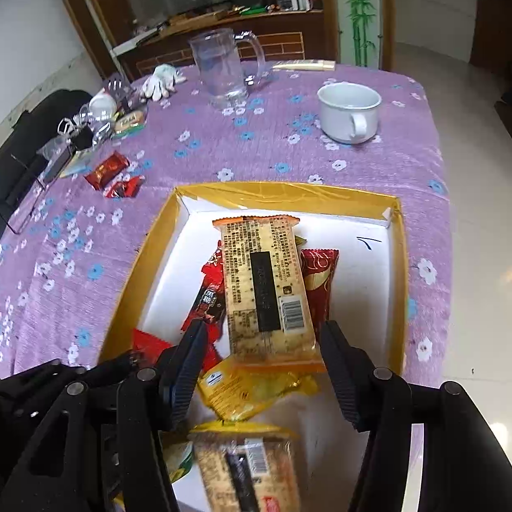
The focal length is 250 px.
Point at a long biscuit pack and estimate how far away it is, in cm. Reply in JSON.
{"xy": [268, 285], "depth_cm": 17.9}
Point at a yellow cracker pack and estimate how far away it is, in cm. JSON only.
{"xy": [243, 388], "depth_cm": 16.3}
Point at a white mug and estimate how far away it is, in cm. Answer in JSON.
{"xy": [351, 113], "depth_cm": 25.4}
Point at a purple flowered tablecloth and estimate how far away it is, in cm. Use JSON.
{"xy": [256, 148], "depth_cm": 33.6}
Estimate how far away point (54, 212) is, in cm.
38.5
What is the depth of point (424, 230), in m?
0.220
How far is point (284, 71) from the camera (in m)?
0.452
